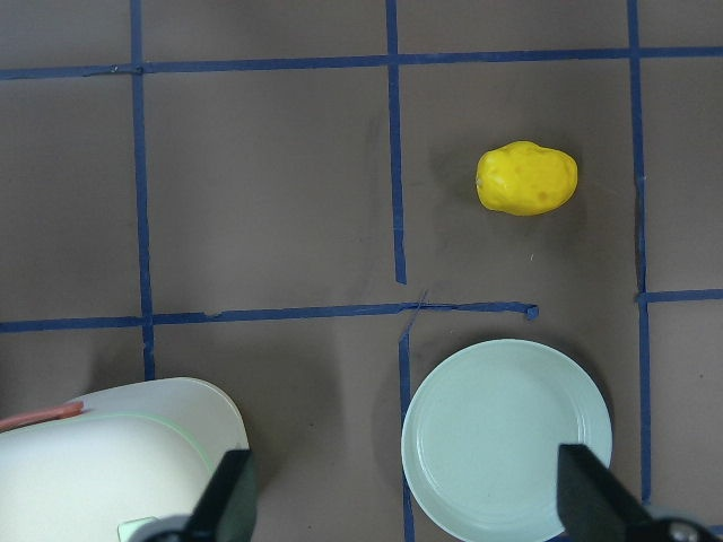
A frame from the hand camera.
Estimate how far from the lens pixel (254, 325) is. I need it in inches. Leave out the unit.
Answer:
19.9
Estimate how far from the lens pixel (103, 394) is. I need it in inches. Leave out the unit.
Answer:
17.1
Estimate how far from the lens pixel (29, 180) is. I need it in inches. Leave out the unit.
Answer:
19.5
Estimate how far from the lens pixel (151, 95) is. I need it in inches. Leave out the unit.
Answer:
19.6
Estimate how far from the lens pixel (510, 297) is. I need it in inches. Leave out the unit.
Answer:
20.1
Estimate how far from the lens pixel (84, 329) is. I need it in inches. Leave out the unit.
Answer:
19.8
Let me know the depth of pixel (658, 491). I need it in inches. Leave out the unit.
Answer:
20.5
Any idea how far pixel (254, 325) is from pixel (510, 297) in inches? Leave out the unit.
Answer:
9.8
